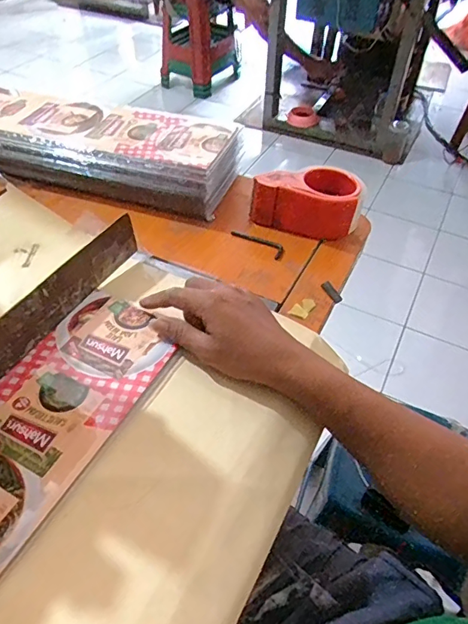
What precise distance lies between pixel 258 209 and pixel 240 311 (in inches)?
9.37

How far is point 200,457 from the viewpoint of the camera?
1.359ft

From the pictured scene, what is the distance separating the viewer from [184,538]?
14.69 inches

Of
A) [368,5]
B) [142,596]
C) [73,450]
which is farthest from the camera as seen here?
[368,5]

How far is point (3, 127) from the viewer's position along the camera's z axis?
688 millimetres

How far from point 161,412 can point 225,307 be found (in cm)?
11.4

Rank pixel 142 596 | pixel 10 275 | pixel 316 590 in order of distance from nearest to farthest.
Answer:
pixel 142 596 < pixel 316 590 < pixel 10 275

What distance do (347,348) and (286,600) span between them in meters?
1.164

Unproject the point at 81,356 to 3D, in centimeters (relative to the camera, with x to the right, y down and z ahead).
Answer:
(-15.3, 4.4, 47.6)

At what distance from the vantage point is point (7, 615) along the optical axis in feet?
1.080

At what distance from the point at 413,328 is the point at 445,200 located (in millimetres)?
1000

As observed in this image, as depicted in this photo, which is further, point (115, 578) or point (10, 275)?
point (10, 275)

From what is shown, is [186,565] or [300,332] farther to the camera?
[300,332]

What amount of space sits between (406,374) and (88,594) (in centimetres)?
134.0

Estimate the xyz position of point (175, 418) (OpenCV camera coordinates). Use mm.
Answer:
(-54, 98, 438)

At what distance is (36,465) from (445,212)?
2.305 metres

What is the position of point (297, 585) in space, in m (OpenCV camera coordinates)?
(0.065, 0.280, 0.487)

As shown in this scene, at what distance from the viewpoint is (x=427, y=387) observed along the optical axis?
1.506m

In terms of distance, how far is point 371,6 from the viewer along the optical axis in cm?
232.4

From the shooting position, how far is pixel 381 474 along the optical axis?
1.473ft

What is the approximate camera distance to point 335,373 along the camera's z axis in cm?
45.2

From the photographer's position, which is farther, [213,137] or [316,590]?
[213,137]

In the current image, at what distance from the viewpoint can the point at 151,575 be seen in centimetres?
35.4
